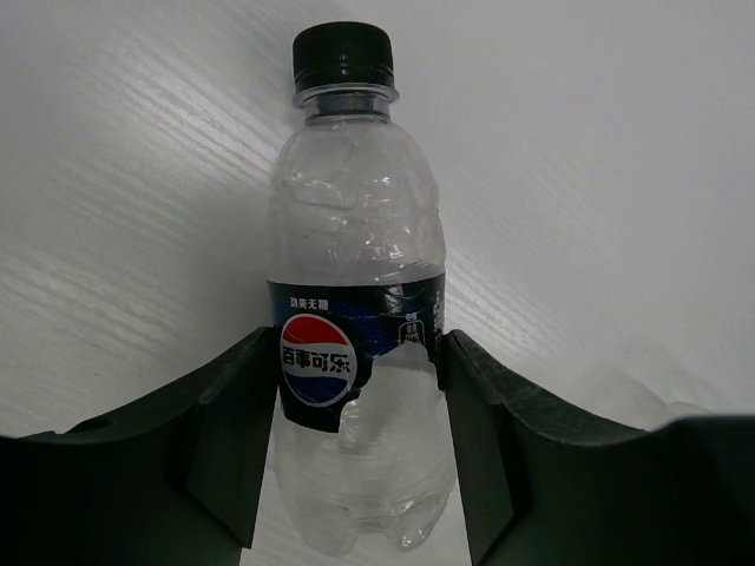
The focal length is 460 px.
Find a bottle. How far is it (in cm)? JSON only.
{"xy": [366, 466], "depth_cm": 12.8}
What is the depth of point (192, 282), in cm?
15.8
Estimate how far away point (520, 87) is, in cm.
18.0
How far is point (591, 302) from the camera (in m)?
0.206
